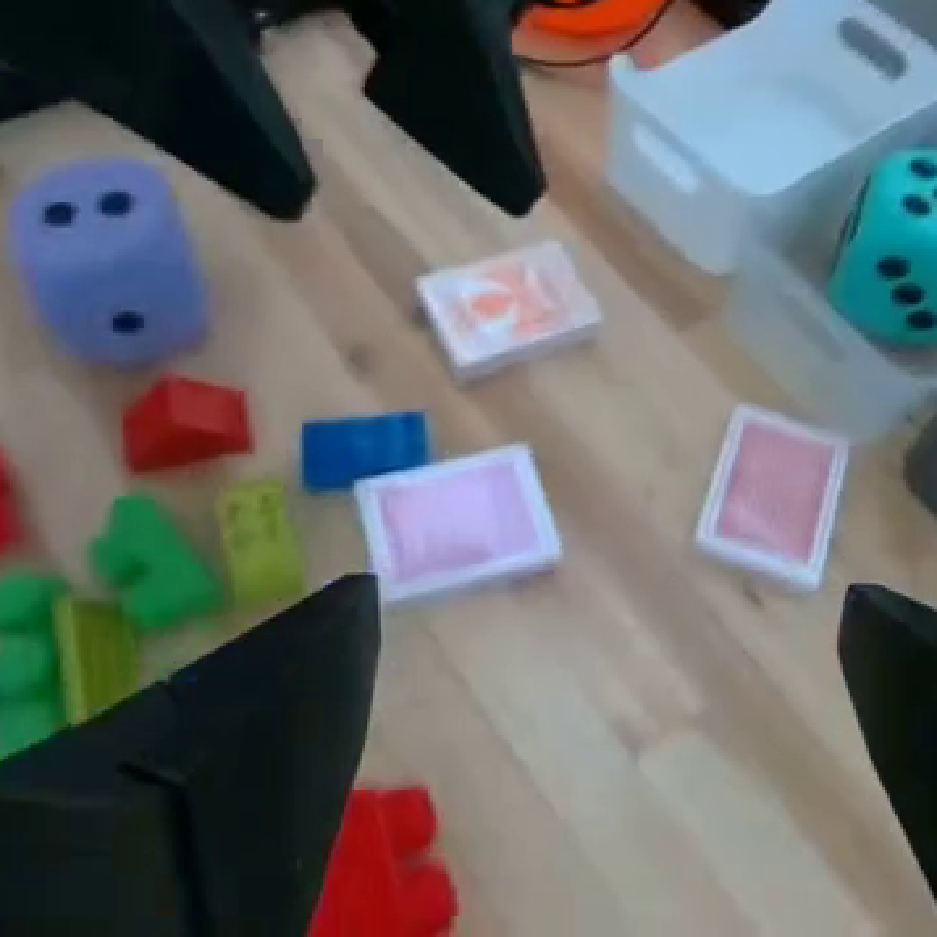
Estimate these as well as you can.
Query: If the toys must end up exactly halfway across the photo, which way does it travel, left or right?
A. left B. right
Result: B
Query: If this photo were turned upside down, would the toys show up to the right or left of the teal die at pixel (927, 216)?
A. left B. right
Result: B
